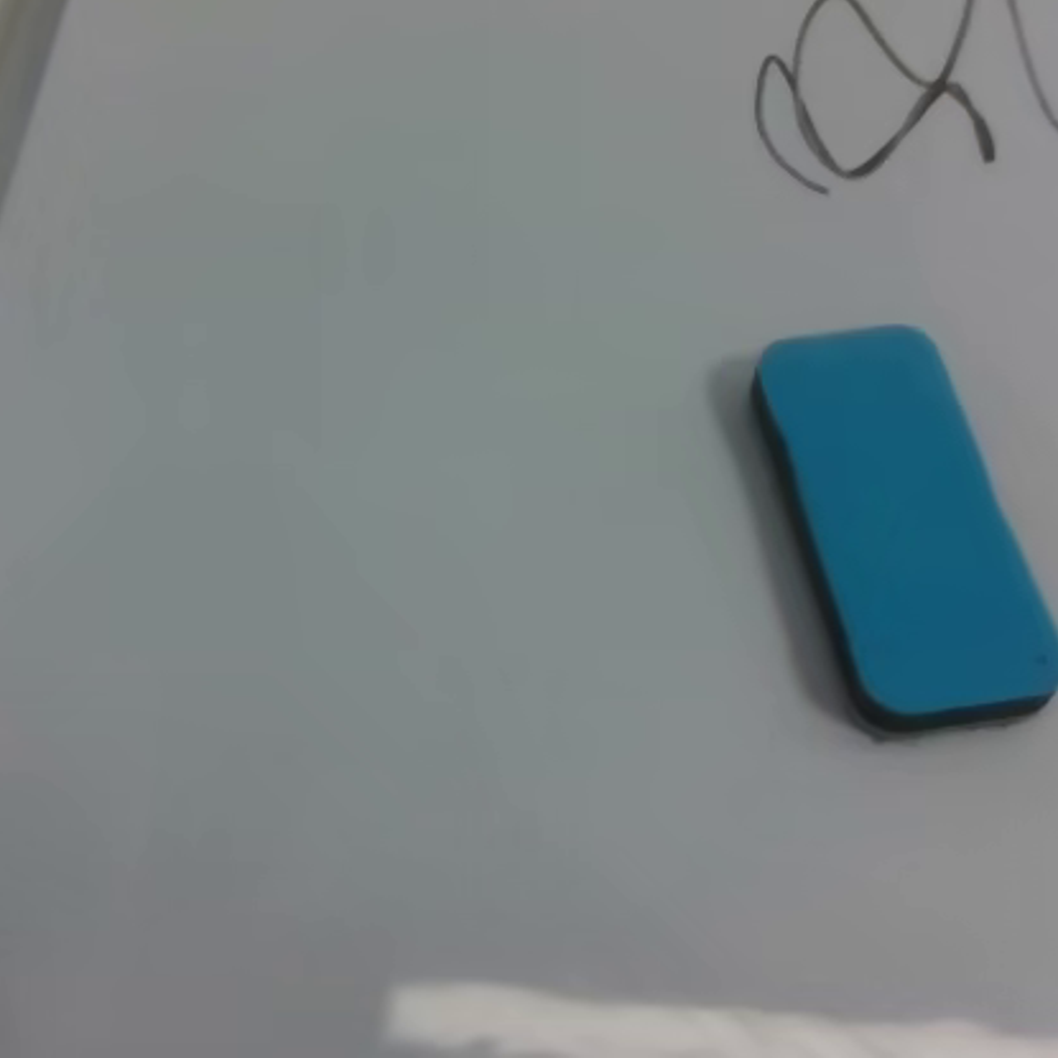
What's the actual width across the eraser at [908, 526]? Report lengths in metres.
0.045 m, roughly.
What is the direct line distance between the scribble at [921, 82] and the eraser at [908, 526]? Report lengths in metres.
About 0.145 m, straight-line.
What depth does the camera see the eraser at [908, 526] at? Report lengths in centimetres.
Close to 34.2 cm.
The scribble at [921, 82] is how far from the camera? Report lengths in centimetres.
Somewhere near 42.4 cm.
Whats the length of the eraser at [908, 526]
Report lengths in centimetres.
9.5 cm end to end.
